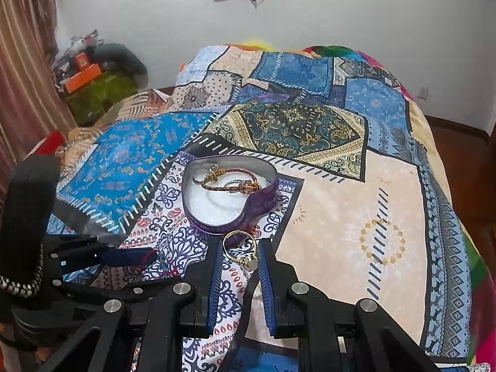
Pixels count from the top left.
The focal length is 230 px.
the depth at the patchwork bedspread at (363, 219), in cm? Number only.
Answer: 21.1
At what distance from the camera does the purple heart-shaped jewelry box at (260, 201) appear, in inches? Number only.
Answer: 8.4
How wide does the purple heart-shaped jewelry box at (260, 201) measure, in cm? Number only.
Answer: 9.1
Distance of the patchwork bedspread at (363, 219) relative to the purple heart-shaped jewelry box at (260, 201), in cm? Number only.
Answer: 11.5
